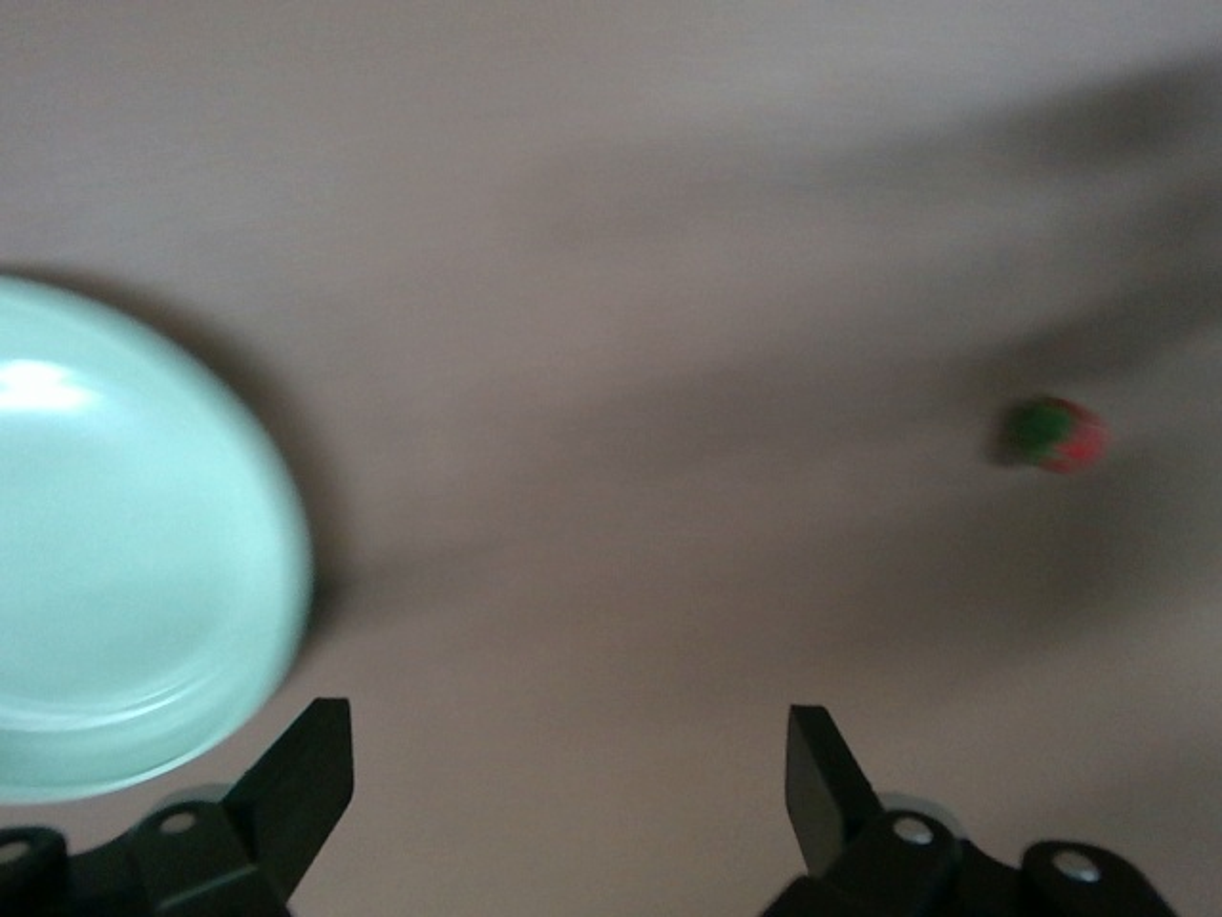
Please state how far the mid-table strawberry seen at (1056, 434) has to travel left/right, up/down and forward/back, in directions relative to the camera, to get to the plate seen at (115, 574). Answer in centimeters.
38.3 cm to the left, 5.5 cm down, 3.5 cm back
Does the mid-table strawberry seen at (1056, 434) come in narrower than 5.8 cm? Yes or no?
Yes
